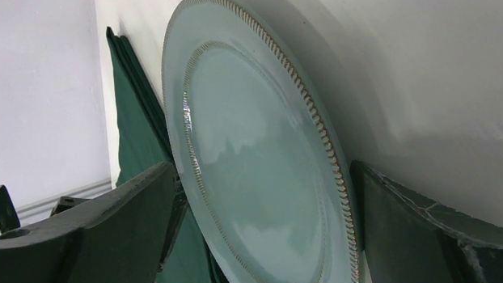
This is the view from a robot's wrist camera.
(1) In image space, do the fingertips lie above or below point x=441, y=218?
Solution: above
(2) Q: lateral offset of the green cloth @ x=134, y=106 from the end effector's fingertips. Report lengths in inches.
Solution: left: 6.3 inches
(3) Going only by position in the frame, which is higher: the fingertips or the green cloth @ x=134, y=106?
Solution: the green cloth @ x=134, y=106
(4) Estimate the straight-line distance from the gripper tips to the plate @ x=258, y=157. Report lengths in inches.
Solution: 2.2 inches
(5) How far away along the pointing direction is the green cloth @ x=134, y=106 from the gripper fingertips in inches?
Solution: 8.4 inches
